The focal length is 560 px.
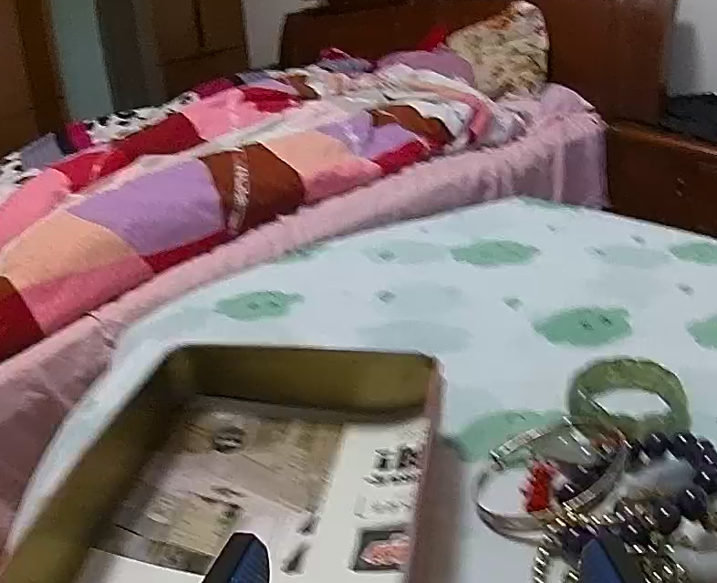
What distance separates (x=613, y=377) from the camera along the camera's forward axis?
0.29m

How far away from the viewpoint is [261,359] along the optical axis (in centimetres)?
28.8

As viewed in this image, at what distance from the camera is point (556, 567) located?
0.633 ft

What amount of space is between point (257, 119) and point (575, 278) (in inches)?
42.79

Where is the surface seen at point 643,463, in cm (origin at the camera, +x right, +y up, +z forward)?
(12.7, -7.3, 21.8)

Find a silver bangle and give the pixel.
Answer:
(507, 497)

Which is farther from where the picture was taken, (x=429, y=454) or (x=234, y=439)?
(x=234, y=439)

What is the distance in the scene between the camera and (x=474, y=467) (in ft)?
0.82

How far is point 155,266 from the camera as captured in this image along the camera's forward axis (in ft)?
2.89

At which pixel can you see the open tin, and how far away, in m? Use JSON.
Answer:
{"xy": [240, 497], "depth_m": 0.246}

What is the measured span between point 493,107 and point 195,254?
2.914 ft

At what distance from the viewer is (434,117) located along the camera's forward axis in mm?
1364

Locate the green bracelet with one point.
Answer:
(630, 389)

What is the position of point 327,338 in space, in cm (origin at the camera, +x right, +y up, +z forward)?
(-2.1, -3.0, 36.7)

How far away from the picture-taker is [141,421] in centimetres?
26.4

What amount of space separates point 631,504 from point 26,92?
337.7cm

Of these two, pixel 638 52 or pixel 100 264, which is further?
pixel 638 52

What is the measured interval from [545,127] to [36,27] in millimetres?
2615

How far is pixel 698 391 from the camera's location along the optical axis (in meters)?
0.27

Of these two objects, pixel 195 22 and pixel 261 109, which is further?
pixel 195 22
